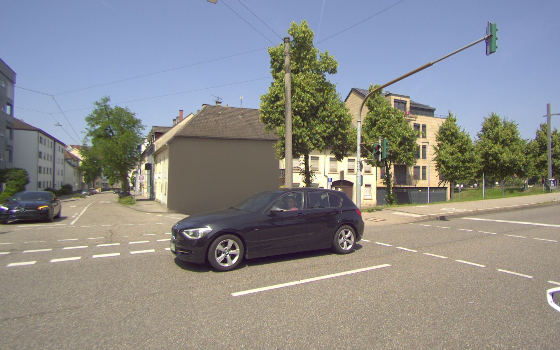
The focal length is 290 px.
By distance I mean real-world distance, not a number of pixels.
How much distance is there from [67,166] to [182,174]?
69.4 metres

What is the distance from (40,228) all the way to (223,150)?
1734cm

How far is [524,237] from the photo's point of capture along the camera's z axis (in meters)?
7.89

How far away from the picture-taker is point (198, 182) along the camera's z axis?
2700cm

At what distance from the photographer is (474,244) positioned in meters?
7.04

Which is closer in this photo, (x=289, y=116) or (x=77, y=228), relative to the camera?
(x=77, y=228)

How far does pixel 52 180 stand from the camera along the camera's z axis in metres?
66.3

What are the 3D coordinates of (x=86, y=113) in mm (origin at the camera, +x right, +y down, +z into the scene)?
(-26689, -8302, 39164)

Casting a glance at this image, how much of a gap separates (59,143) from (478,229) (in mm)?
88886

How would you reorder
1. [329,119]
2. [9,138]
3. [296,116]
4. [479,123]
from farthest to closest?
[9,138] → [479,123] → [329,119] → [296,116]

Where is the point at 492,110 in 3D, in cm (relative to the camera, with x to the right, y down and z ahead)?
(2056, -625, 2806)

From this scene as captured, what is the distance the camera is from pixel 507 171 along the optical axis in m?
28.6

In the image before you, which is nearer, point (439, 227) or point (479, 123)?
point (439, 227)

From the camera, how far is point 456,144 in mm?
24116

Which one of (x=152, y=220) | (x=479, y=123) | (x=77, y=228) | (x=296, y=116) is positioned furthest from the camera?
(x=479, y=123)

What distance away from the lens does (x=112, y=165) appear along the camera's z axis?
3948cm

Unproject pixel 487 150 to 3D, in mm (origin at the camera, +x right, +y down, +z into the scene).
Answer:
(19066, -2415, 26610)

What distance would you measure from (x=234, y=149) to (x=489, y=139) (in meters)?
24.5

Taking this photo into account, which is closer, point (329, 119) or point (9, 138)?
point (329, 119)

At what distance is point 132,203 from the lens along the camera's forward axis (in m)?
35.2

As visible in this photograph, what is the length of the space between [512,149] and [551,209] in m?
14.9

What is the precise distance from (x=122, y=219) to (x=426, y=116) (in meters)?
37.6

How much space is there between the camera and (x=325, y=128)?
18.2 meters
